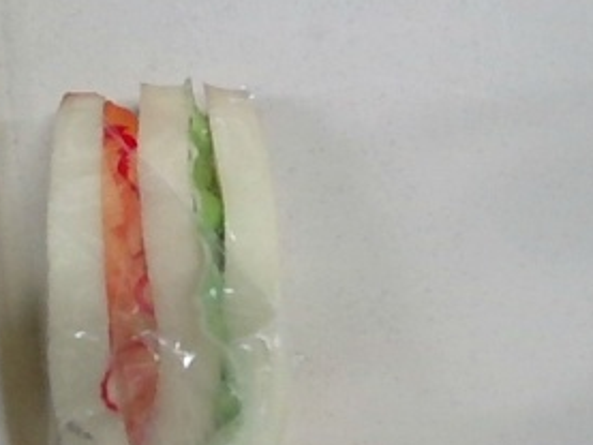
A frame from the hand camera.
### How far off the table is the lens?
0.227 meters.

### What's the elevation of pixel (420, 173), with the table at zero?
0.000 meters.

